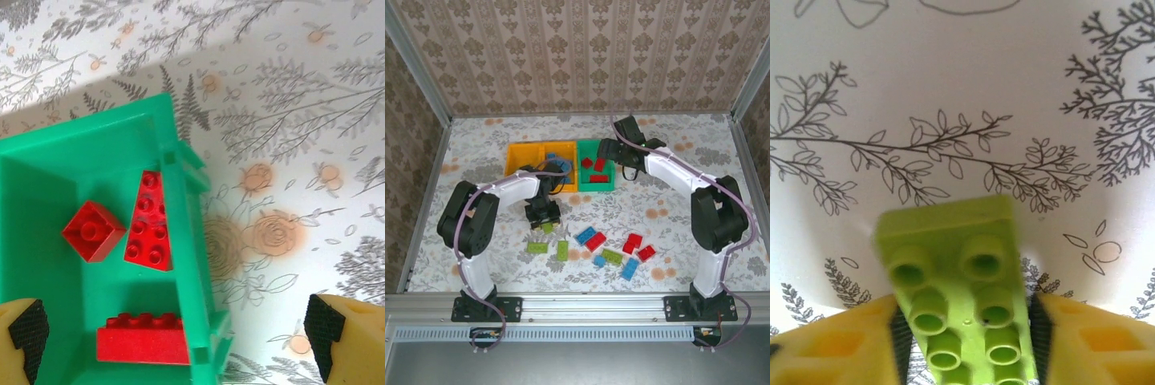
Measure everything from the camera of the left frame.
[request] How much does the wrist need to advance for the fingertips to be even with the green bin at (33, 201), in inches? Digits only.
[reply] 5
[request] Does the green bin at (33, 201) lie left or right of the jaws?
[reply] left
